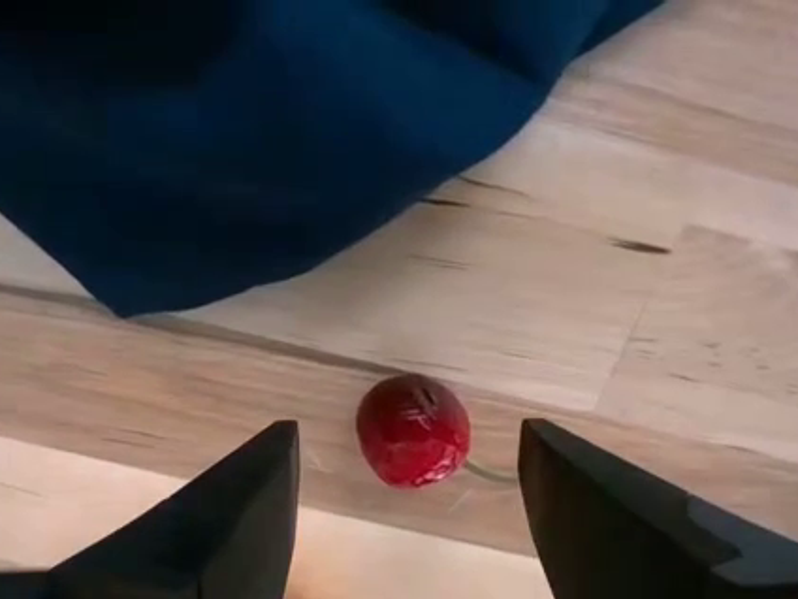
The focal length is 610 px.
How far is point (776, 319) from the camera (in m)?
0.12
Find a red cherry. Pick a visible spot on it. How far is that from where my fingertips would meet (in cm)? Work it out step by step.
Where the fingertips would meet: at (419, 442), depth ≈ 10.9 cm
Red cherry: at (413, 420), depth ≈ 12.0 cm
Ahead = object depth − fingertip depth = 12.0 − 10.9 = 1.1 cm
Right of the fingertips ≈ 0.0 cm
Down from the fingertips ≈ -0.2 cm
Straight-line distance = √(ahead² + right² + down²) = √(1.1² + 0.0² + (-0.2)²) = 1.1 cm
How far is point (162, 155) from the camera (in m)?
0.09
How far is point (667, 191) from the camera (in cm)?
11.0
